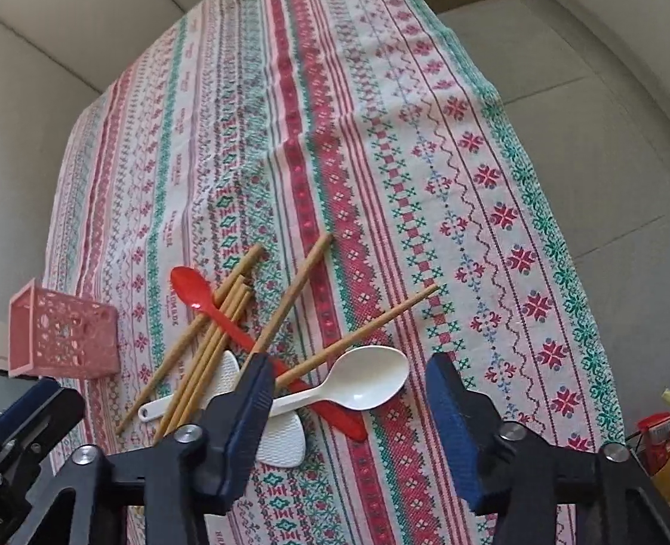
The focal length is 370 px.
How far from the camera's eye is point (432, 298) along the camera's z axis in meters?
0.209

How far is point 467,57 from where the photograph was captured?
0.792ft

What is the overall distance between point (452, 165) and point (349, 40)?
0.573 ft

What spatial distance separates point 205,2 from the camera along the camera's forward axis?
432 millimetres

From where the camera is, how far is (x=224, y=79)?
0.350 meters

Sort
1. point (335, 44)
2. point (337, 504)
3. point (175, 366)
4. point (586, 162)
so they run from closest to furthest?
1. point (337, 504)
2. point (175, 366)
3. point (335, 44)
4. point (586, 162)

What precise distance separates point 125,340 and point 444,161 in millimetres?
317

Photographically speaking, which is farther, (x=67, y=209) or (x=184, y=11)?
(x=184, y=11)

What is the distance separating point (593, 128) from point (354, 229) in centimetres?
52.7

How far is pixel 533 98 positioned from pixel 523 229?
1.618 ft

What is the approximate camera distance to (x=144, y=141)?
0.386 meters

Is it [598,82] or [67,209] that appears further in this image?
[598,82]

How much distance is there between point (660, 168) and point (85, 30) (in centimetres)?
139.4

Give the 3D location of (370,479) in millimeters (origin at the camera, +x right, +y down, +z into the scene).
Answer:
(20, 126, 197)

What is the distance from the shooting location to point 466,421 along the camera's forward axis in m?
0.079

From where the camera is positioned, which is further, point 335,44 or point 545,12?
point 545,12

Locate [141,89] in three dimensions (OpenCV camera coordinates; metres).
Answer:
(-0.284, -0.263, 0.432)

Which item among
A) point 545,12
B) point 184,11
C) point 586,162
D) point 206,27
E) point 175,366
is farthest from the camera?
point 184,11

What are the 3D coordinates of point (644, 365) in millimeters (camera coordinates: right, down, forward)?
(438, 135, 371)

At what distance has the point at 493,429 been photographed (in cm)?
7.4

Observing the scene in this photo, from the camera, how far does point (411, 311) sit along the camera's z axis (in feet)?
0.697

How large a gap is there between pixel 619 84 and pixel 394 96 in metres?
0.567

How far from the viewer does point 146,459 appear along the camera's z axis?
6.9cm
